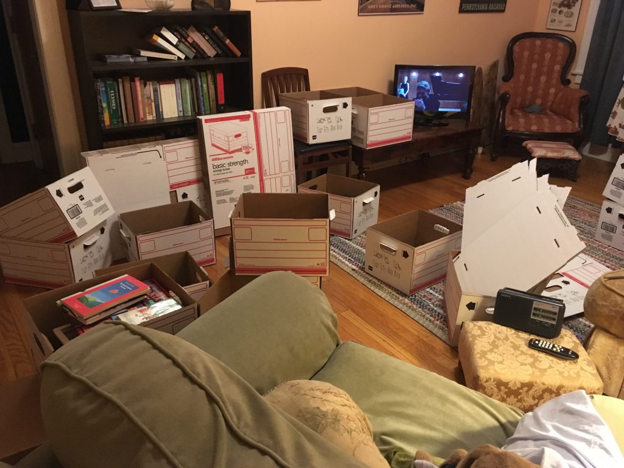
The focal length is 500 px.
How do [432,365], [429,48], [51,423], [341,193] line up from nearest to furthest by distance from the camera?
[51,423] < [432,365] < [341,193] < [429,48]

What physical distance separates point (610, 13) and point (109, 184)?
4.43 meters

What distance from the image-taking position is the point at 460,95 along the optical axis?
166 inches

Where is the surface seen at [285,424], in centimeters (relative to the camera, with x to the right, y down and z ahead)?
(-4, 31, 81)

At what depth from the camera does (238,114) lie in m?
3.09

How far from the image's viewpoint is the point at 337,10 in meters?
3.76

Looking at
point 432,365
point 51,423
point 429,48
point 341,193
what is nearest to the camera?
point 51,423

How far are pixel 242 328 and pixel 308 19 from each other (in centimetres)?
296

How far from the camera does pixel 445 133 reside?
400 centimetres

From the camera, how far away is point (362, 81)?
4141 mm

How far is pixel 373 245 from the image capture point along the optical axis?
8.93 ft

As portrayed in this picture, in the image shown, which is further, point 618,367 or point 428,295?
point 428,295

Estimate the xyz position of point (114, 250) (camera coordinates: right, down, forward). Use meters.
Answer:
(-1.12, 0.09, 2.86)

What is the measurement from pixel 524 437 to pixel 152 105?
2762 mm

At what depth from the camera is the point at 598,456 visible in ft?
3.22

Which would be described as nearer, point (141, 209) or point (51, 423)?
point (51, 423)

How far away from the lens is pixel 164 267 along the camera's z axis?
7.46ft

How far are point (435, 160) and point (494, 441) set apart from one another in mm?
3799

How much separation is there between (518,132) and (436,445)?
3794 mm

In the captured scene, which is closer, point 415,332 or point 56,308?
point 56,308

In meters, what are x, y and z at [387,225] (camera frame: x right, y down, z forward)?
(0.41, -0.05, 2.74)

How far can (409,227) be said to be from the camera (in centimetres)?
289

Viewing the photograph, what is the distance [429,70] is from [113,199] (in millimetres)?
2703
